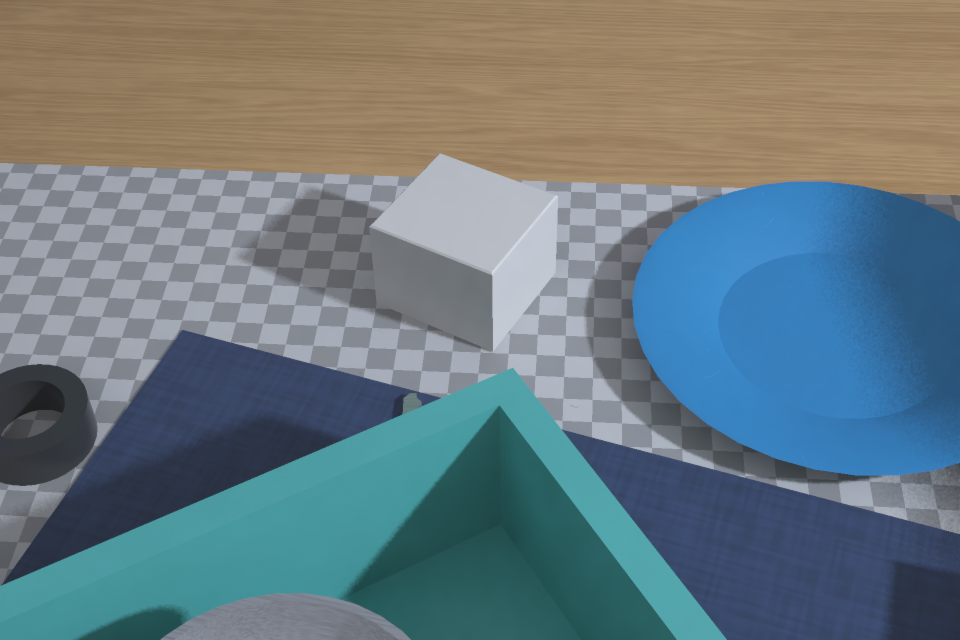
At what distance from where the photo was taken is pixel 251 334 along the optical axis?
24.49 inches

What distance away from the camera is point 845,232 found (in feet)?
2.136

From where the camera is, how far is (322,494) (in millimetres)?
471

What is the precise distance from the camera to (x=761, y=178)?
5.424 ft

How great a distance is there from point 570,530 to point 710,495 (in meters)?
0.103

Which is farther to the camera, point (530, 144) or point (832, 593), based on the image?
point (530, 144)

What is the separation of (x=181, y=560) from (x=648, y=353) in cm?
22.8

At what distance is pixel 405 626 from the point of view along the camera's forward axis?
20.03 inches

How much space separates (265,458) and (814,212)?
0.943ft

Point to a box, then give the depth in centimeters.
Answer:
(465,250), 58.7 centimeters

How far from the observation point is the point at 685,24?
188.8 centimetres

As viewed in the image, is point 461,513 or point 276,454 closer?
point 461,513

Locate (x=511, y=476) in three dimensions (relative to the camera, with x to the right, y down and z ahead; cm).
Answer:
(1.2, 5.8, 50.7)

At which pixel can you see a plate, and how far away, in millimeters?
[812,324], 615 millimeters

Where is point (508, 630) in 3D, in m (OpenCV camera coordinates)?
(0.011, 0.115, 0.507)

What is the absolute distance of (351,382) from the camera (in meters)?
0.599

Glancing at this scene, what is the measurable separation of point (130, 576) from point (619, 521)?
16.2 cm

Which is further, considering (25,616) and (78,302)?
(78,302)

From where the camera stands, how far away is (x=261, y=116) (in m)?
1.755
